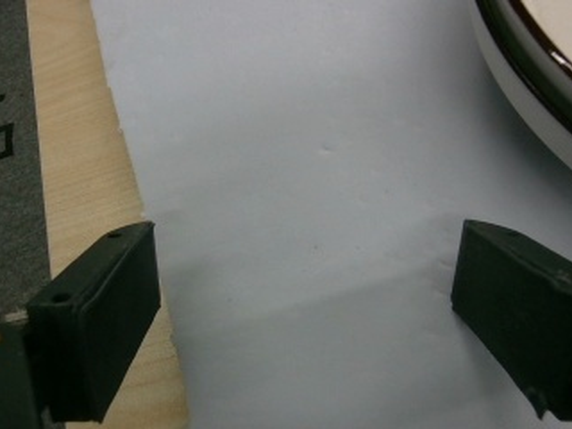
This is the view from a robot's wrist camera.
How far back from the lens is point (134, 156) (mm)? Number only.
122

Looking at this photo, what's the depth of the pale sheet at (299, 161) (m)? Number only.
0.119

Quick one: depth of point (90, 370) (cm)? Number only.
6.1

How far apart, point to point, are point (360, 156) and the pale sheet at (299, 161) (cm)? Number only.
1.8

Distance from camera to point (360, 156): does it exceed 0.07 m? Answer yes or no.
Yes

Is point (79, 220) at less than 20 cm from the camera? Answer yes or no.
Yes

